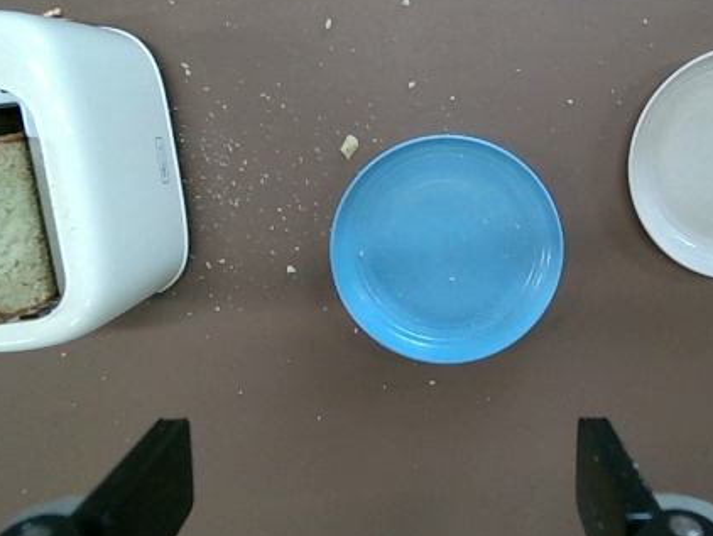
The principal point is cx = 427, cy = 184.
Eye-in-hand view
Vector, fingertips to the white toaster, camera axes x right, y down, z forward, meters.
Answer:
-0.208, -0.079, 0.287
